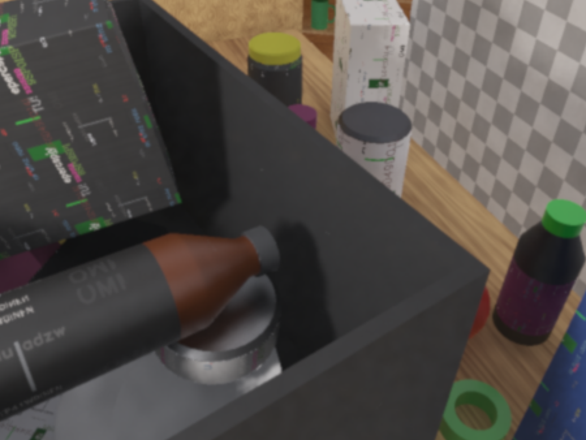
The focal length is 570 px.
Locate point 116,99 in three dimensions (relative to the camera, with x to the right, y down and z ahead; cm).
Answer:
(-11.0, -7.6, 36.2)

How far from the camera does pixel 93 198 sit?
0.411 m

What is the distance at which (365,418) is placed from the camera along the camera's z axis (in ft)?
0.887

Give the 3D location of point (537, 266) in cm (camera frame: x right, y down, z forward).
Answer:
(18.9, 3.6, 43.4)

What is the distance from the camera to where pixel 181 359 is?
351 mm

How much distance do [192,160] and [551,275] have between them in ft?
1.071

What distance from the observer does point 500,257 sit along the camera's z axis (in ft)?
1.872

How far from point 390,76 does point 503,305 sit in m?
0.278

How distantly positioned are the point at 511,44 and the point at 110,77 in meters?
0.705

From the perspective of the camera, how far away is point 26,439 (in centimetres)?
40.1

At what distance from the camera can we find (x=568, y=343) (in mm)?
323

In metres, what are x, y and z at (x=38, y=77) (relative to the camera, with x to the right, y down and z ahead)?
(-0.147, -0.083, 0.337)

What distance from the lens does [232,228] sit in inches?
20.15

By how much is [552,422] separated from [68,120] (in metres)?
0.358

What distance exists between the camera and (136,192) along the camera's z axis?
41.9 centimetres

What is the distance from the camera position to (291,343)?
49.1 cm
